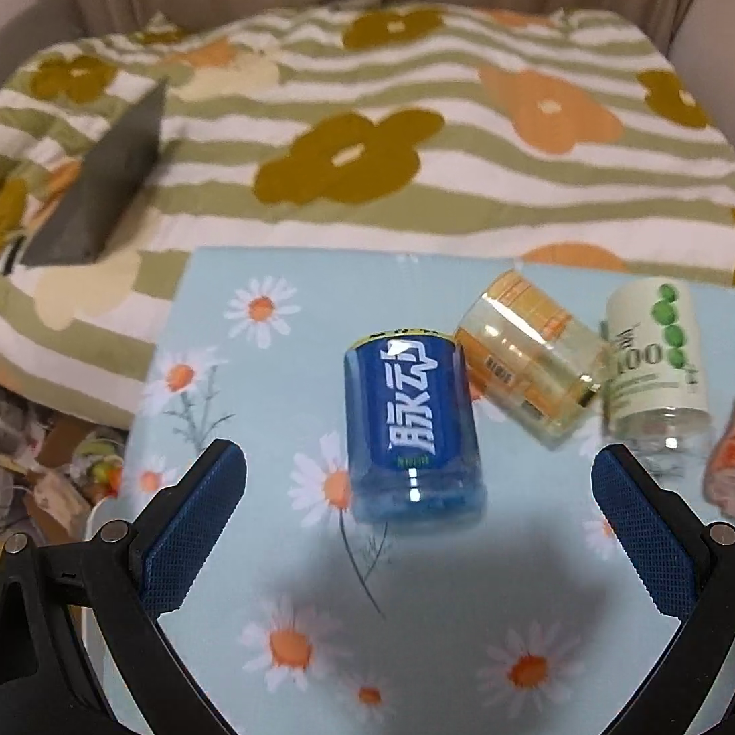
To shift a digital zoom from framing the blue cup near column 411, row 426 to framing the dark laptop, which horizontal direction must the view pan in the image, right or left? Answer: left
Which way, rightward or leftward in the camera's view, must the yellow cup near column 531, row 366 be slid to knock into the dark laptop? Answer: leftward
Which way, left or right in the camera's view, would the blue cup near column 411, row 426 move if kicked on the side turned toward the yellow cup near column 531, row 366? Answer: left
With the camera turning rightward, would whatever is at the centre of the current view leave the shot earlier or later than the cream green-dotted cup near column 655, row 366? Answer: earlier
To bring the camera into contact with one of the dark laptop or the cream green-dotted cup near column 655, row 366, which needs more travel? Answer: the dark laptop
